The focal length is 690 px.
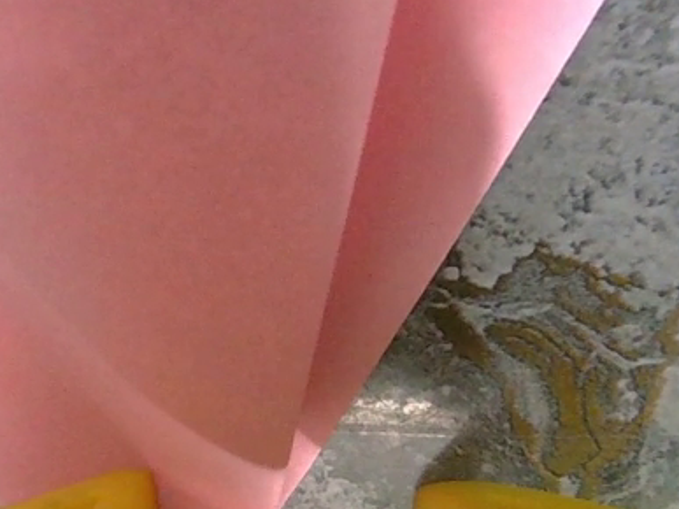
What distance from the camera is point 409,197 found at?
73mm

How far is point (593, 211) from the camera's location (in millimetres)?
72

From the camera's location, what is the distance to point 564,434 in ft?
0.273

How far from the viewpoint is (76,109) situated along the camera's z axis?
0.248 feet

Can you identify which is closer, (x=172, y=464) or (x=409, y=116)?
(x=409, y=116)

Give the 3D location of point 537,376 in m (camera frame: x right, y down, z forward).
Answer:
(0.023, 0.014, 0.081)

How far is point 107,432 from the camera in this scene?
93 mm

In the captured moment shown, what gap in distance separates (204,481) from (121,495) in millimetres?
15

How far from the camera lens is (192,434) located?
90 millimetres

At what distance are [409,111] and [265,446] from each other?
0.048 metres

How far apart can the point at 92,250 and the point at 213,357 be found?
2.0 cm

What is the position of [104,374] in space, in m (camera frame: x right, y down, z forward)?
(-0.031, 0.016, 0.089)

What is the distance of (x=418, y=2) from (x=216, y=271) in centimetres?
3.7

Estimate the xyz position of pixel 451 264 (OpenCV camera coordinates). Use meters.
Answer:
(0.012, 0.001, 0.078)

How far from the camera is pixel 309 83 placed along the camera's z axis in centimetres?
6.9

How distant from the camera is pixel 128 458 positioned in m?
0.094

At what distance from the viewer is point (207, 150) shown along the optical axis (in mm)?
74

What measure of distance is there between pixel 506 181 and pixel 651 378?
0.028m

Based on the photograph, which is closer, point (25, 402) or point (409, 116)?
point (409, 116)

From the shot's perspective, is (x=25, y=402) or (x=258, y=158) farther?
(x=25, y=402)
